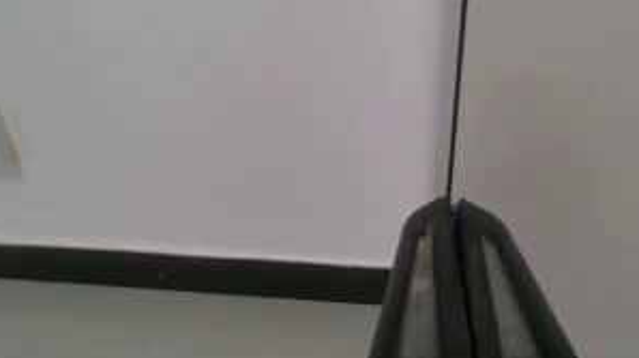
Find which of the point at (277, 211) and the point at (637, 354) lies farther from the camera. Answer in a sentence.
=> It's the point at (277, 211).
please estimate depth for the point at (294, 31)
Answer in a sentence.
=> That's 83.5 centimetres.
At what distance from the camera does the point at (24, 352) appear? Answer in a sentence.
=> I'd estimate 106.2 centimetres.
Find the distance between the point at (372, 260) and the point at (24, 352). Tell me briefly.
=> ~52.6 centimetres
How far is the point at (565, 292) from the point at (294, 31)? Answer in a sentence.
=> My estimate is 42.9 centimetres.
